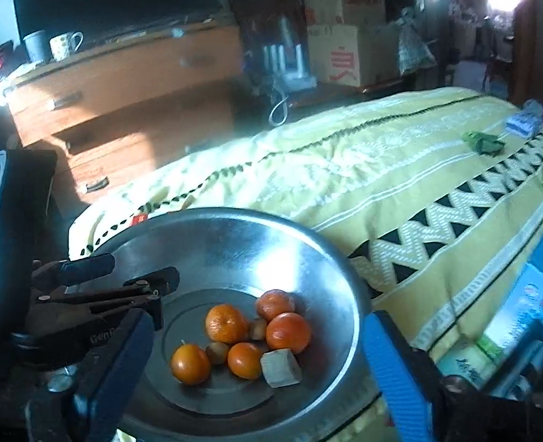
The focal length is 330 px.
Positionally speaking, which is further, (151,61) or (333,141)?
(151,61)

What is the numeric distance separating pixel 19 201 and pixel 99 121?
106.4 cm

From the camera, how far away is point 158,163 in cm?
119.2

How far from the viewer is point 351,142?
697 millimetres

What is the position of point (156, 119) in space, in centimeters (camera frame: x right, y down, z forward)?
(-41.0, -37.1, 110.5)

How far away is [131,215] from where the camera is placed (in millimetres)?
494

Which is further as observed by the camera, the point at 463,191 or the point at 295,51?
the point at 295,51

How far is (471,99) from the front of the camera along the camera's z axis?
96.0 centimetres

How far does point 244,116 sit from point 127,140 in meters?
0.521

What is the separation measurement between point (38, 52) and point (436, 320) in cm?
128.3

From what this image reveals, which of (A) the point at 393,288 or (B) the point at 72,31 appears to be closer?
(A) the point at 393,288

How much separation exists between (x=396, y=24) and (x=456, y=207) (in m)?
1.575

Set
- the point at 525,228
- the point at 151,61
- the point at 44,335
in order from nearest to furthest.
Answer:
the point at 44,335 < the point at 525,228 < the point at 151,61

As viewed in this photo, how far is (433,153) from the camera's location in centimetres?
64.0

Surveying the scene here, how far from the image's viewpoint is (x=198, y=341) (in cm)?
32.2

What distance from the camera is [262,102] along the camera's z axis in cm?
136.9

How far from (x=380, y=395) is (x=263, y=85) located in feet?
4.307

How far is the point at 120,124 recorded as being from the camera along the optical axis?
1.035 metres

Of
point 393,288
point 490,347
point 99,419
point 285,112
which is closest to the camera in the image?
point 99,419

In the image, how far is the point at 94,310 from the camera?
0.140 metres

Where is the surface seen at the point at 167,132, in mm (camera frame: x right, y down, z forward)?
(-381, -332, 1155)

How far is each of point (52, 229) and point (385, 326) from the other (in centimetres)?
128.4

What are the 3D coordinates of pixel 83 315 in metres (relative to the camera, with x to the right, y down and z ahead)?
(-0.084, 0.042, 0.127)
